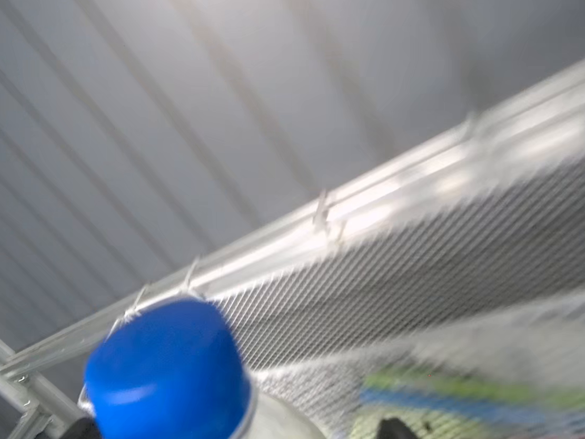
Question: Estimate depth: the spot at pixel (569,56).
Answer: The depth is 7.9 in.

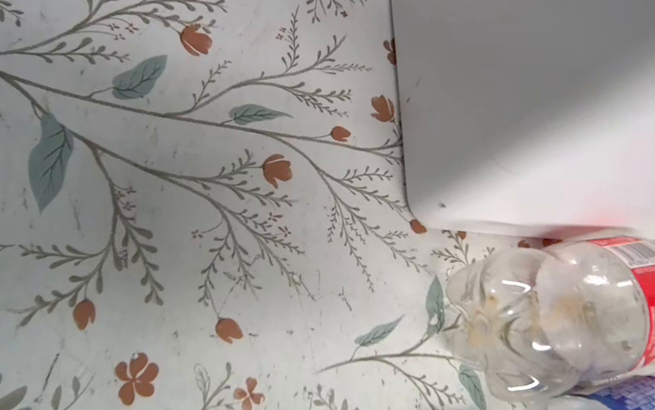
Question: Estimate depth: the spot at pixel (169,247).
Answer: The depth is 8.0 in.

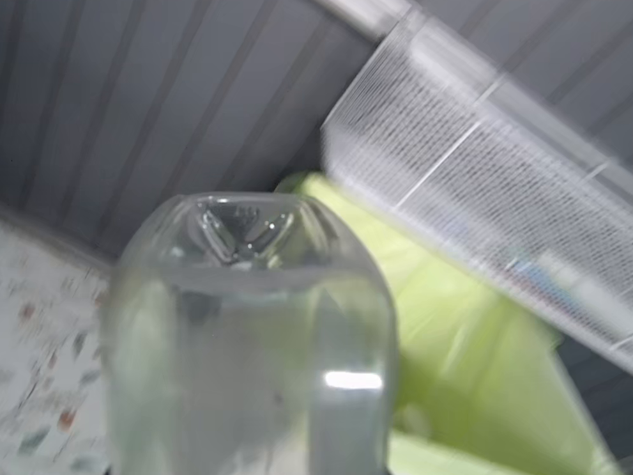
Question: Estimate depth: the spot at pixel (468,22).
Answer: The depth is 16.0 in.

